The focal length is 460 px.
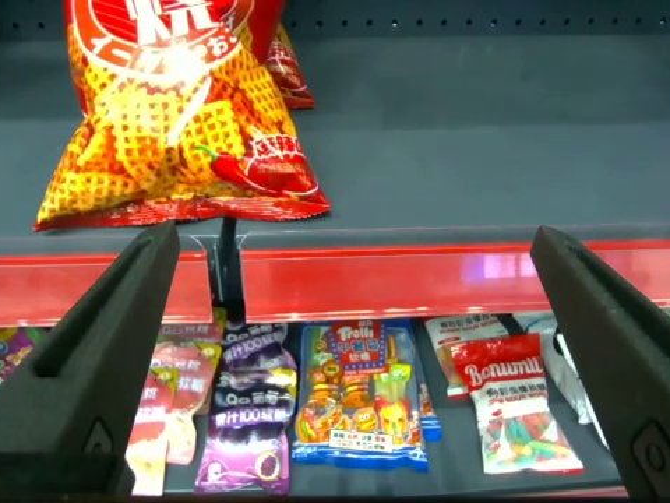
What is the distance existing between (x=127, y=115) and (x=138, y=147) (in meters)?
0.01

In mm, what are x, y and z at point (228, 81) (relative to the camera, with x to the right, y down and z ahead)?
(-47, -74, 203)

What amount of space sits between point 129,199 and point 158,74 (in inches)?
2.20

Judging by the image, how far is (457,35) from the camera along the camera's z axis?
404 mm

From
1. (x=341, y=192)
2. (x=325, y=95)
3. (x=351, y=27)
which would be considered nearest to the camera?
(x=341, y=192)

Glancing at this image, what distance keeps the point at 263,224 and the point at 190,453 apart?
1.167ft

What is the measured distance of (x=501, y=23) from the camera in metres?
0.40

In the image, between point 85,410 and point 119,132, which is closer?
point 85,410

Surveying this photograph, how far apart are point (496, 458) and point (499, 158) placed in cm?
34.7

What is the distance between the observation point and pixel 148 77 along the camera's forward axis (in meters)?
0.19

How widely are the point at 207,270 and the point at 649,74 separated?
14.21 inches

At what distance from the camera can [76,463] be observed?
6.6 centimetres

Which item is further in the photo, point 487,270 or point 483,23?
point 483,23

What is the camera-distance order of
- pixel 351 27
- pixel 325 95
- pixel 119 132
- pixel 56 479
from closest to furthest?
pixel 56 479
pixel 119 132
pixel 325 95
pixel 351 27

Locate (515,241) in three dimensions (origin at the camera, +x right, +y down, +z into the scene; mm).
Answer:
(86, -5, 222)

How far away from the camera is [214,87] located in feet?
0.65

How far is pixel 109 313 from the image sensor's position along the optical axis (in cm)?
8.9

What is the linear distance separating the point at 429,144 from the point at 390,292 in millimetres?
106

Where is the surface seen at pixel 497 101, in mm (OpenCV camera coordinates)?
(112, -103, 321)

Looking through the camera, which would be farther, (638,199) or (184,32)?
(638,199)

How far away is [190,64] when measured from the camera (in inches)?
7.72

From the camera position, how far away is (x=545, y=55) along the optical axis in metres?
0.38

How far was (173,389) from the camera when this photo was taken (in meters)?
0.51
